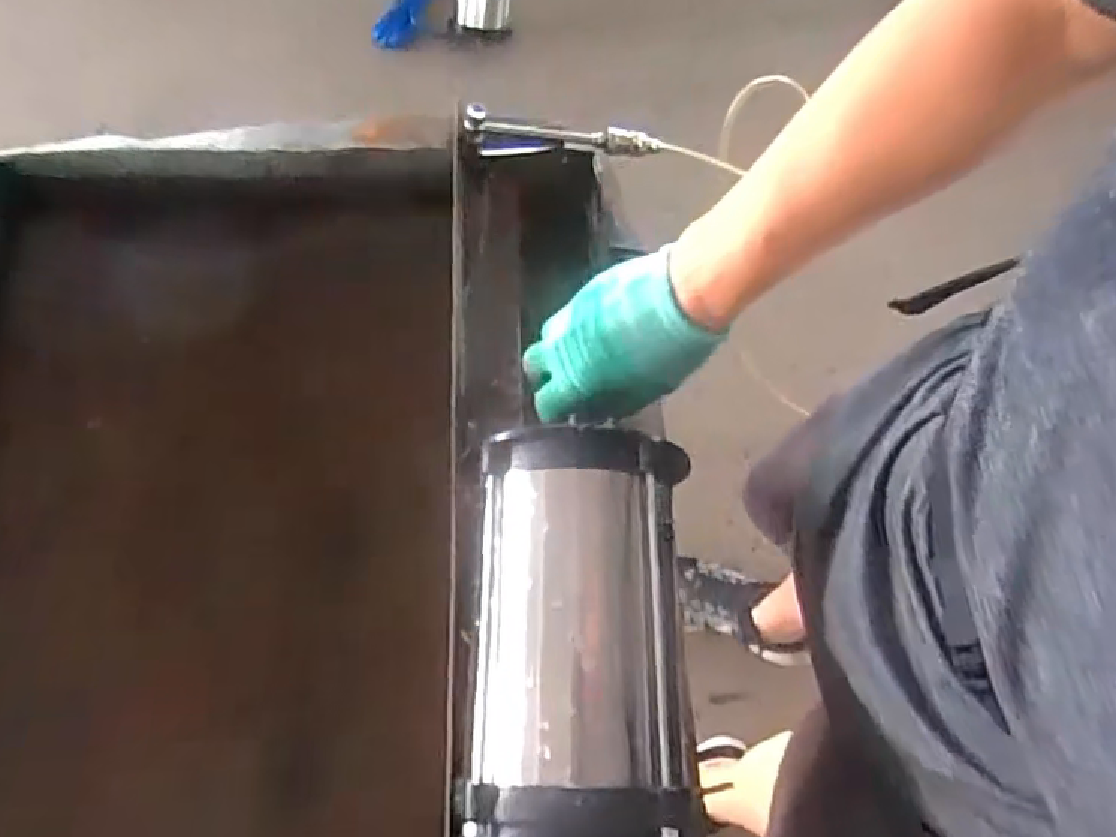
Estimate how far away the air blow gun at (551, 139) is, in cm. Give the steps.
Edges: (460, 118), (662, 151)
True span ~ 18.2 cm
Apparent span = sqrt((662 - 460)**2 + (151 - 118)**2) = 205 px
Focal length ~ 830 px
Distance = focal length * true span / apparent span = 830 * 18.2 / 205 = 73.7 cm
